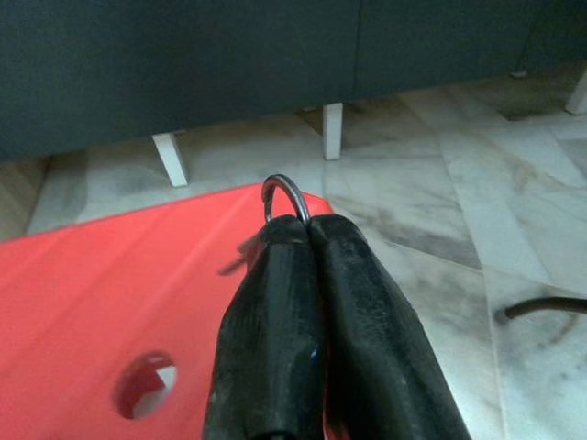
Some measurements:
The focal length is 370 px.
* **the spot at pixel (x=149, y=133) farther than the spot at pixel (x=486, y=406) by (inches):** 5.9
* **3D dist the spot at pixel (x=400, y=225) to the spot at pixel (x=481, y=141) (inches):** 15.5
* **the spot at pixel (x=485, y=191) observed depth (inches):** 34.5
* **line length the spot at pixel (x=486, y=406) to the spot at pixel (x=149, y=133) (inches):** 29.6
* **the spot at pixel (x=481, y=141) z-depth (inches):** 39.1
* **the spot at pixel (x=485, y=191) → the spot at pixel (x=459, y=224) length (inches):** 5.3
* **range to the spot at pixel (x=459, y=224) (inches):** 32.1
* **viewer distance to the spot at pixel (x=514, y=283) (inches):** 28.1
